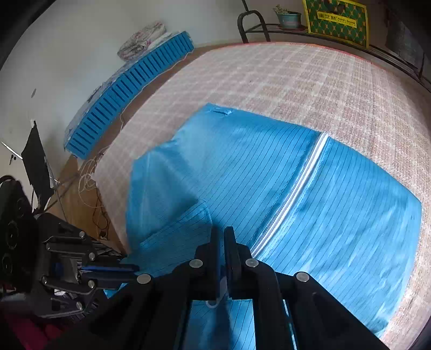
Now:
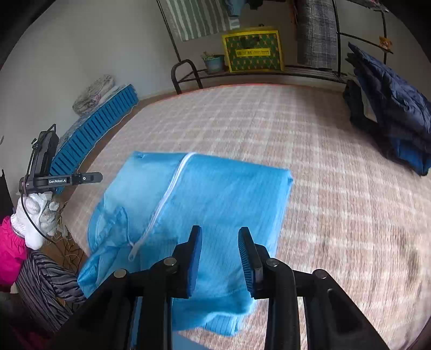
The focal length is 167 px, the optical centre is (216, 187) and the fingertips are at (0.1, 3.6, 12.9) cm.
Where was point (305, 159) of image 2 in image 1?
[425, 189]
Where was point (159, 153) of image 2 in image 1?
[249, 113]
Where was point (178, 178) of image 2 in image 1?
[310, 174]
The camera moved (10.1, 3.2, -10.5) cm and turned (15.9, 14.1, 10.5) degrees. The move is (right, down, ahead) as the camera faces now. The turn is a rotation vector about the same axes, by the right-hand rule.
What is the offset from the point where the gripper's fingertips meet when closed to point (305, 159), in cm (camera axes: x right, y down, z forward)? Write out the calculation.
In image 1: (425, 189)
Lens distortion: too large to triangulate
Estimated depth ≈ 24.8 cm
Right of the camera ≈ 14.8 cm
Down from the camera ≈ -4.6 cm
Offset = (right, down, depth) − fingertips = (14.8, -4.6, 24.8) − (0.1, 3.6, 12.9) = (14.7, -8.2, 11.9) cm
Would closing now pinch that exact spot? no
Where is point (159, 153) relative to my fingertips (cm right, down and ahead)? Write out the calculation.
In image 1: (249, 113)
Lens distortion: too large to triangulate
Estimated depth ≈ 30.7 cm
Right of the camera ≈ -11.2 cm
Down from the camera ≈ -6.5 cm
Offset = (right, down, depth) − fingertips = (-11.2, -6.5, 30.7) − (0.1, 3.6, 12.9) = (-11.3, -10.1, 17.8) cm
Would closing now pinch that exact spot? no
